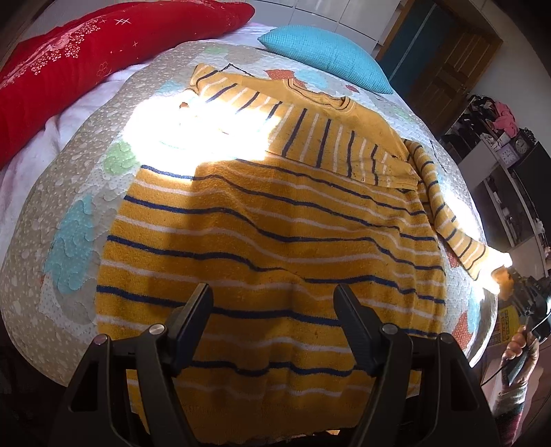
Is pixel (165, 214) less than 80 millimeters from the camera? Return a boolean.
false

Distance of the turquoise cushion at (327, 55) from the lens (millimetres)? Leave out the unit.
430

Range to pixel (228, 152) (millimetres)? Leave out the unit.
224

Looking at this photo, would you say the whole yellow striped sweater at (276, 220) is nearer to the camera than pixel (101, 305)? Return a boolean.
false

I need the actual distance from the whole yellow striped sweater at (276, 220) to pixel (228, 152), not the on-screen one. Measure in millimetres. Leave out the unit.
100

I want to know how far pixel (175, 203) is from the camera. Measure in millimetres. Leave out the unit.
171

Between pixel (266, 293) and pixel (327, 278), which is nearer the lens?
pixel (266, 293)

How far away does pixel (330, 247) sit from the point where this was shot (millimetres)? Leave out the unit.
179

